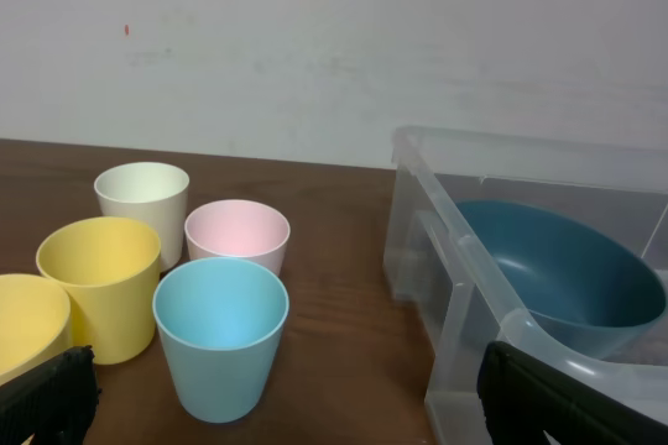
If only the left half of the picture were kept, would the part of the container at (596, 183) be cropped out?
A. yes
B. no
A
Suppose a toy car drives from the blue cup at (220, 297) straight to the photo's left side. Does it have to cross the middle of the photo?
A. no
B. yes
A
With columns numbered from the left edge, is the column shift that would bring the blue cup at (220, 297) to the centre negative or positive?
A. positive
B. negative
A
